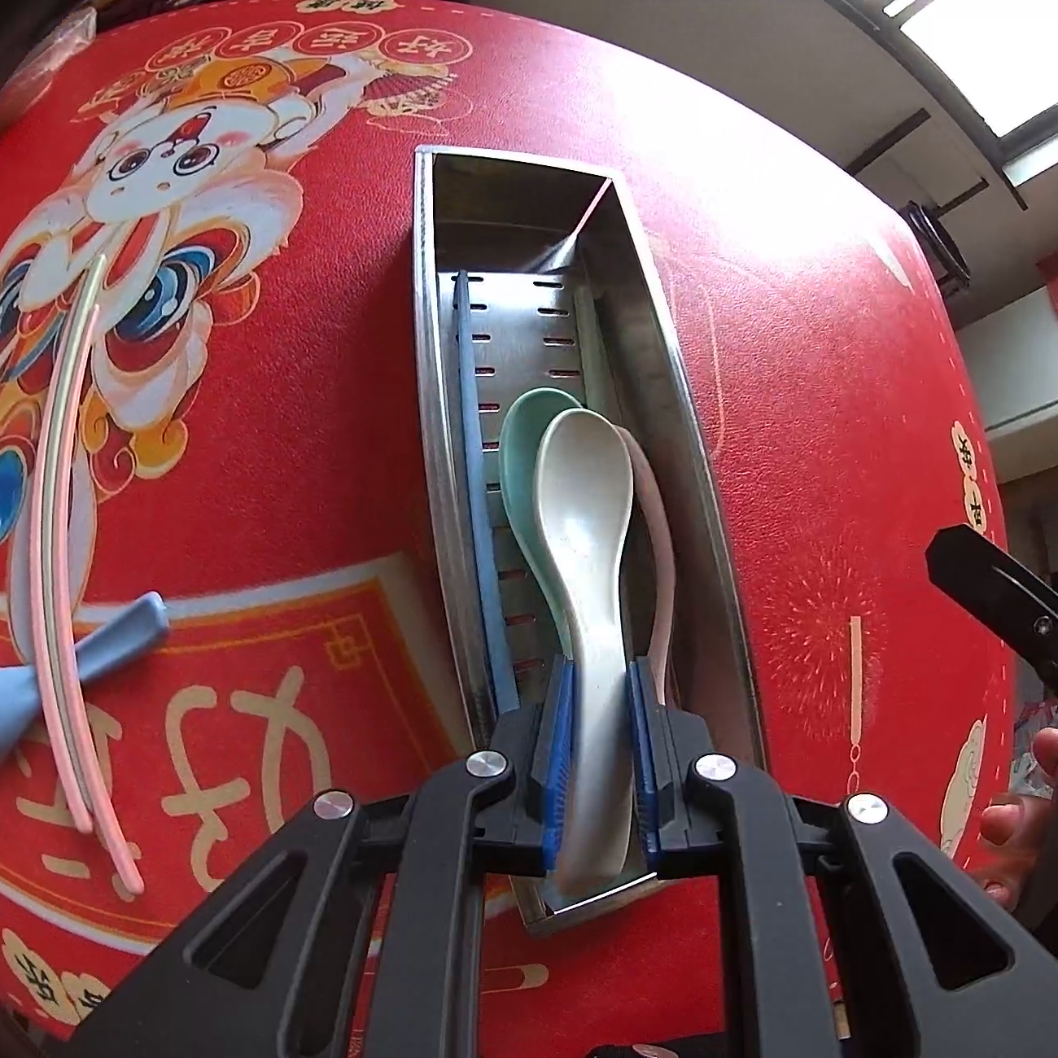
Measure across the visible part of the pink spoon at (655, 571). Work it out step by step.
Actual size ≈ 8.0 cm
Edges: (636, 441), (669, 664)
Size in pixels = √((669 − 636)² + (664 − 441)²) = 225 px
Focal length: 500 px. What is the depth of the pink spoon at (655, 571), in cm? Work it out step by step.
Distance from the camera = focal length × actual size ÷ size in pixels = 500 × 8.0 ÷ 225 = 17.8 cm
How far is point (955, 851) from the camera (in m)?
0.272
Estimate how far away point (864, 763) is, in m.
0.234
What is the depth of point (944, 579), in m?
0.110
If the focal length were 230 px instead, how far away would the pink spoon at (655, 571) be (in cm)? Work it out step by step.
Distance from the camera = focal length × actual size ÷ size in pixels = 230 × 8.0 ÷ 225 = 8.2 cm
